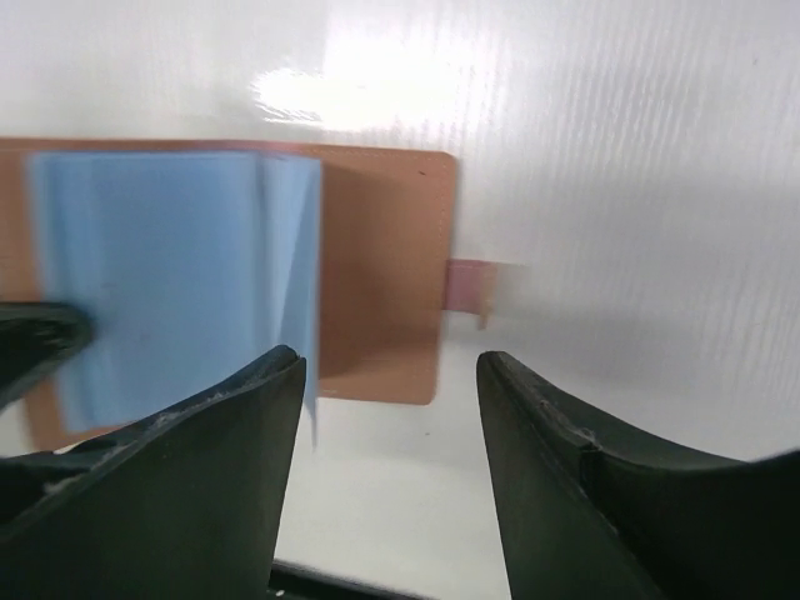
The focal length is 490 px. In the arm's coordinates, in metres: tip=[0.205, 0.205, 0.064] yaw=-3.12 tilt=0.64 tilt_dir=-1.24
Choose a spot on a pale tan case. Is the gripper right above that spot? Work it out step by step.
Pale tan case: pixel (388, 206)
Going straight down, the gripper lands at: (425, 311)
Offset right in the picture ≈ -0.015 m
Offset up in the picture ≈ 0.041 m
Picture right, in the arm's axes = (cos(yaw), sin(yaw)) = (cos(-3.12), sin(-3.12)) = (-1.000, -0.022)
Picture up, in the arm's axes = (-sin(yaw), cos(yaw)) = (0.022, -1.000)
Move = offset right · picture right + offset up · picture up = -0.015 · (-1.000, -0.022) + 0.041 · (0.022, -1.000) = (0.016, -0.041) m
New position = tip + move = (0.205, 0.205) + (0.016, -0.041) = (0.221, 0.164) m
Distance to move = √(0.016² + (-0.041)²) = 0.044 m
Lined up (within 0.02 m)? 0.044 ≥ 0.02, so no
